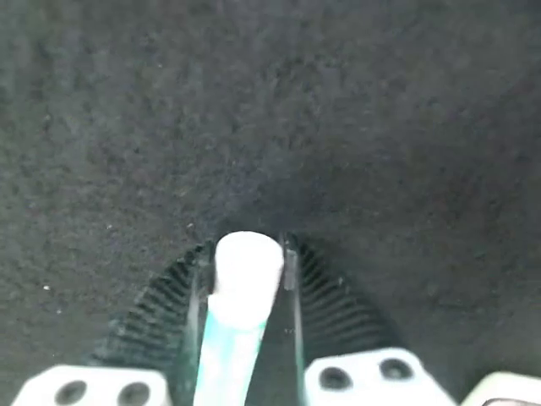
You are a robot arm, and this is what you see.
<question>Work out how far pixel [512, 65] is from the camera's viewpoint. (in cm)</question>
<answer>About 9 centimetres</answer>
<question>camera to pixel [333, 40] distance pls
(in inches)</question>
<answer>About 4 inches</answer>
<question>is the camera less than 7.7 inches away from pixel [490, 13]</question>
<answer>Yep</answer>
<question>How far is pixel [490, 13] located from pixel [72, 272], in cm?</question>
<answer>About 15 centimetres</answer>
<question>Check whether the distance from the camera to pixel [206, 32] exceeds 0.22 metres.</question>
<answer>Nope</answer>
